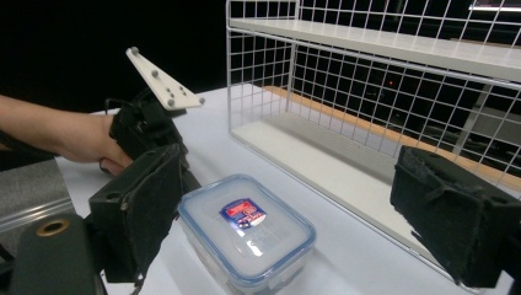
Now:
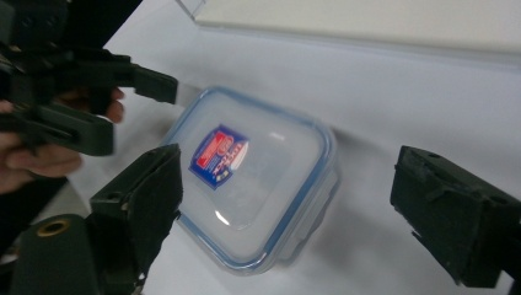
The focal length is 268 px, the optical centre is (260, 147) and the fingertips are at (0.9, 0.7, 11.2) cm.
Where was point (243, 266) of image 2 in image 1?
[244, 280]
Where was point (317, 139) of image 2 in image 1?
[306, 232]
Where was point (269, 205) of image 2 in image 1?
[271, 252]
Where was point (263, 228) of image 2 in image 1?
[264, 262]
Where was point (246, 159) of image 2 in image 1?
[262, 223]
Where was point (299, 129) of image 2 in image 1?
[298, 222]
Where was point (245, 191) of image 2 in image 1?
[257, 239]
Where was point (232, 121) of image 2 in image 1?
[257, 200]
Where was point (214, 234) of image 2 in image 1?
[227, 254]
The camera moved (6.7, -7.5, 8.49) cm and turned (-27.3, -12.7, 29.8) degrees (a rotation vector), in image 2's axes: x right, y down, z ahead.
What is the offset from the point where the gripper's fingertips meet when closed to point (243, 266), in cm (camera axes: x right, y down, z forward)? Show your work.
Same point in image 1: (244, 280)
Lens distortion: small
With the camera's turn undone = (244, 280) rotated by (27.3, 12.7, -29.8) degrees = (333, 126)
Shift in y = 126 - 266 = -140 px
Pixels from centre = 126 - 147 = -21 px
Depth = (focal length * move down - pixels from centre * move ahead) / shift = (268 * (-7.5) - (-21) * 8.49) / (-140) = (-2010 - (-178.29)) / (-140) = -1831.71 / (-140) = 13.1 cm
Right of the camera = (x - centre x) * depth / focal length = (243 - 260) * 13.1 / 268 = -0.8 cm
Down from the camera = (y - centre y) * depth / focal length = (266 - 147) * 13.1 / 268 = 5.8 cm
Offset = (right, down, depth) - fingertips = (-0.8, 5.8, 13.1) - (0.9, 0.7, 11.2) = (-1.7, 5.1, 1.9) cm
Is that point where the fingertips would close? no
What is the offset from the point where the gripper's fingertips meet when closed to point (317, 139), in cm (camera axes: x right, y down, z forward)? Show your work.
Same point in image 1: (306, 232)
Lens distortion: small
With the camera's turn undone = (306, 232) rotated by (27.3, 12.7, -29.8) degrees = (374, 55)
Shift in y = 55 - 139 = -84 px
Pixels from centre = 55 - 147 = -92 px
Depth = (focal length * move down - pixels from centre * move ahead) / shift = (268 * (-7.5) - (-92) * 8.49) / (-84) = (-2010 - (-781.08)) / (-84) = -1228.92 / (-84) = 14.6 cm
Right of the camera = (x - centre x) * depth / focal length = (317 - 260) * 14.6 / 268 = 3.1 cm
Down from the camera = (y - centre y) * depth / focal length = (139 - 147) * 14.6 / 268 = -0.4 cm
Offset = (right, down, depth) - fingertips = (3.1, -0.4, 14.6) - (0.9, 0.7, 11.2) = (2.2, -1.1, 3.4) cm
Is that point where the fingertips would close? no
